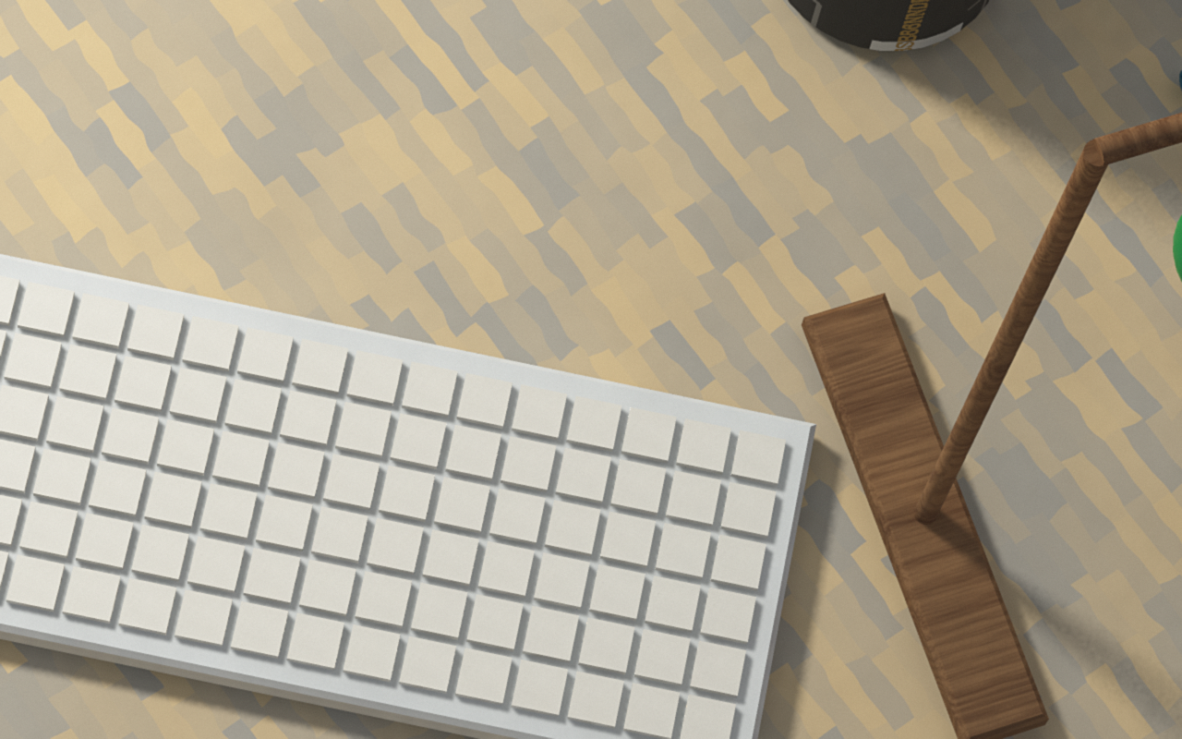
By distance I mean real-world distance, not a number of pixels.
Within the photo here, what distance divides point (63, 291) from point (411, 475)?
0.442 ft

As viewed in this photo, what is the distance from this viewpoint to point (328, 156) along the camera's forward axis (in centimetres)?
154.2

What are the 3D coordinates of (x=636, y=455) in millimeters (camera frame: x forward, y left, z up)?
(1497, -15, -29)

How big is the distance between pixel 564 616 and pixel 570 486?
0.150 ft

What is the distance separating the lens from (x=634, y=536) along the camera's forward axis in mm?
1486

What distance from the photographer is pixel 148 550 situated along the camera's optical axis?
57.94 inches

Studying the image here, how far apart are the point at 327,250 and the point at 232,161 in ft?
0.154

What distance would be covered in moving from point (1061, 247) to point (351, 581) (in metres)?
0.324

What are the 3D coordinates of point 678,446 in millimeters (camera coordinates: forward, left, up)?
(1501, -30, -26)

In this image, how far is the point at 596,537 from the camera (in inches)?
58.58

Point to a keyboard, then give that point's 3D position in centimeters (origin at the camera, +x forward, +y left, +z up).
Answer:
(383, 518), at (148.5, 7.0, -5.0)

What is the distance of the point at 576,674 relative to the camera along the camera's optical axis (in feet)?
4.817

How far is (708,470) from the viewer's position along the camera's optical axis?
1497 mm

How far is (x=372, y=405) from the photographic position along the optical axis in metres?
1.498

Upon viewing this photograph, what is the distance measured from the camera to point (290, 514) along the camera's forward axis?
1480 millimetres
